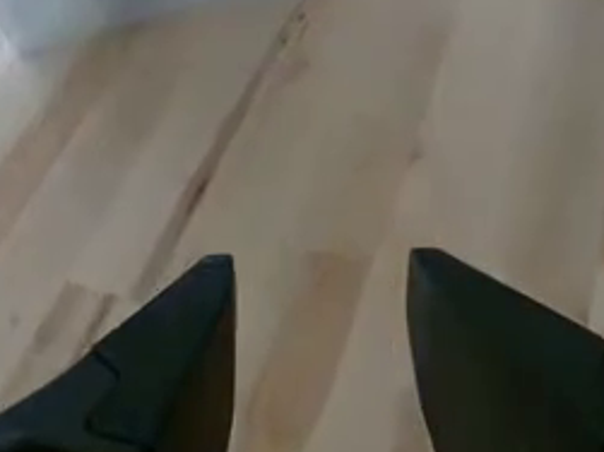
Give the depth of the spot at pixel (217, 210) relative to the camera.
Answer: 0.374 m
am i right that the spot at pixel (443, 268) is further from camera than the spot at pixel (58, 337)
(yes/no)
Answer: no
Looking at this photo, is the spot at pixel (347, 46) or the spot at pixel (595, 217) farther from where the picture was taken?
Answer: the spot at pixel (347, 46)
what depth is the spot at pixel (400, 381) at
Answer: 0.315 m
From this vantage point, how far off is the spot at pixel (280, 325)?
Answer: 0.335 m
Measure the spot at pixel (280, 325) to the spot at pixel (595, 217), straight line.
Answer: 0.143 m
